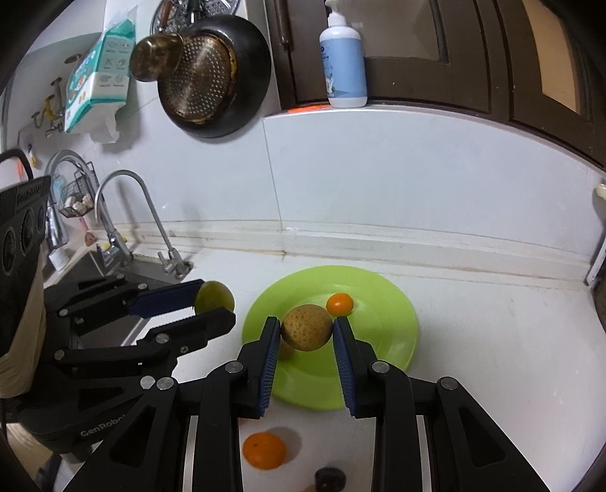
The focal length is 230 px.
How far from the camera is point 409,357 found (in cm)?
21.8

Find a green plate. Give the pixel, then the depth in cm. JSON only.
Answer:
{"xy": [394, 341], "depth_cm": 24.5}

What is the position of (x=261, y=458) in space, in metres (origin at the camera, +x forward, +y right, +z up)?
(0.143, -0.038, -0.170)

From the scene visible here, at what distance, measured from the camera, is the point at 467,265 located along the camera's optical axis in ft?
1.07

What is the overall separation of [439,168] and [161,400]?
359 mm

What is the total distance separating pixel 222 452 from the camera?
0.04 meters

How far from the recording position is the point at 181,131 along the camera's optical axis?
33.7 cm

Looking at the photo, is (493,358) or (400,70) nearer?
(493,358)

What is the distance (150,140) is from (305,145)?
0.34m

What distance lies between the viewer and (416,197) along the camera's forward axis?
12.10 inches

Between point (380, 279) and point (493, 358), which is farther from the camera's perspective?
point (380, 279)

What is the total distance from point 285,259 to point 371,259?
15.0 centimetres

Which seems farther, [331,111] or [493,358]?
[331,111]

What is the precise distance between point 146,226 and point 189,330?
58.2 centimetres

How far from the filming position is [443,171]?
0.27 meters

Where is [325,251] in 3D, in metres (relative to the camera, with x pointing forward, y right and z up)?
(0.401, 0.034, 0.014)

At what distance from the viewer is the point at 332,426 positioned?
0.19 meters

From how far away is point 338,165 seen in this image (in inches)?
12.43

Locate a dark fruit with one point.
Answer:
(330, 479)
